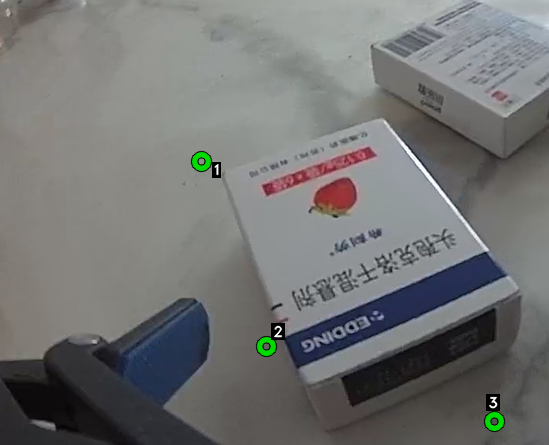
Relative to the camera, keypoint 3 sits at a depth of 14cm.
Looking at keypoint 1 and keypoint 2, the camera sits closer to keypoint 2.
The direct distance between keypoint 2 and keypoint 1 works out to 10cm.
